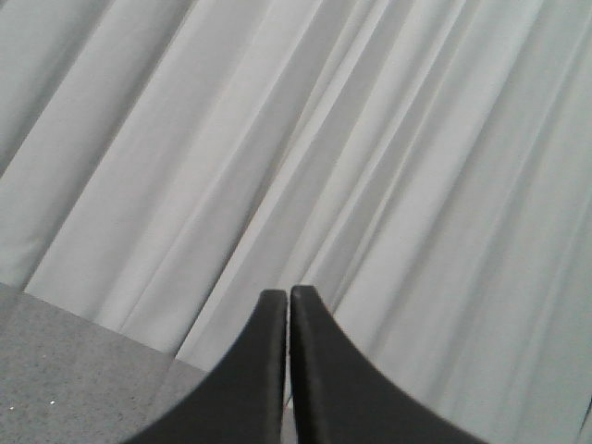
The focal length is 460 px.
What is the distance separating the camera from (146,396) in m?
0.641

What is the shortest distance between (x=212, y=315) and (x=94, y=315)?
19.9cm

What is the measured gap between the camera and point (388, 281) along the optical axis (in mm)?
882

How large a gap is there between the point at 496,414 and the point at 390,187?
0.524m

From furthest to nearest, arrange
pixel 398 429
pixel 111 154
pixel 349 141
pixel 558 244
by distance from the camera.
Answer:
pixel 558 244
pixel 349 141
pixel 111 154
pixel 398 429

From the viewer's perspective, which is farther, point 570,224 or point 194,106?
point 570,224

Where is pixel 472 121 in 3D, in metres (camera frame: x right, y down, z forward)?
(0.363, -0.159, 0.902)

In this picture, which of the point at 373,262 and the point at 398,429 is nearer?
the point at 398,429

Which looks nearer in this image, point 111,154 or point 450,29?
point 111,154

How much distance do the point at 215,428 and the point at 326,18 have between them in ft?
2.857

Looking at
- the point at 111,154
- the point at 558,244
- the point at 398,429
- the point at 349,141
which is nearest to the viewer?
the point at 398,429

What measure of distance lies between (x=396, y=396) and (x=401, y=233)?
33.14 inches

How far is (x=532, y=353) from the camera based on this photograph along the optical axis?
963 millimetres

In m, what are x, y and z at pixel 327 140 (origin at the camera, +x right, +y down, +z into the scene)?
(0.079, -0.117, 0.856)

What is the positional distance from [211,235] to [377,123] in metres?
0.371

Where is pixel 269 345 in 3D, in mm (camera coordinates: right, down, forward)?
(-3, 27, 88)

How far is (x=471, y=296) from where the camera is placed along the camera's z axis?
0.942m

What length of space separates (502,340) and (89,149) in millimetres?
891

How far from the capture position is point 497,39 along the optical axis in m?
0.903

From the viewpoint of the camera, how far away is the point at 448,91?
896mm

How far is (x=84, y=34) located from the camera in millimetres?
776

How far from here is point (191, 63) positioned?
810 mm

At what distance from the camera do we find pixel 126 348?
2.471 ft
